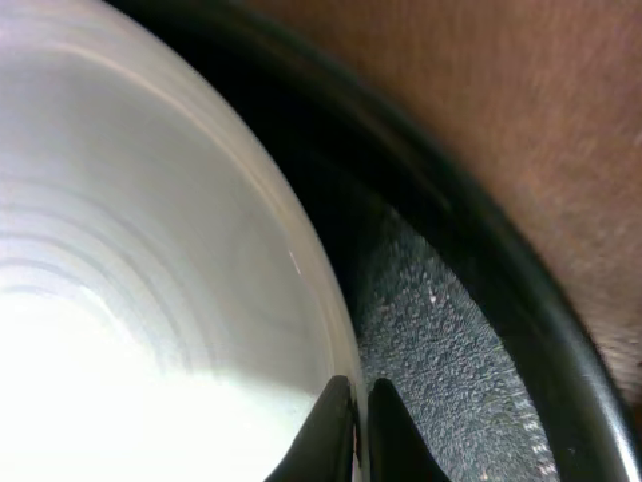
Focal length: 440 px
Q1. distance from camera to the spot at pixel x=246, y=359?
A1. Approx. 11.4 cm.

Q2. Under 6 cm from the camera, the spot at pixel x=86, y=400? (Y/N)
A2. N.

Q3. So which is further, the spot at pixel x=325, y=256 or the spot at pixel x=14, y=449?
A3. The spot at pixel x=14, y=449.

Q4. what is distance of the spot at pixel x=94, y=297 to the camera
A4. Approx. 11.9 cm.

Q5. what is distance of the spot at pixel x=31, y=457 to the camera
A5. Approx. 13.4 cm.

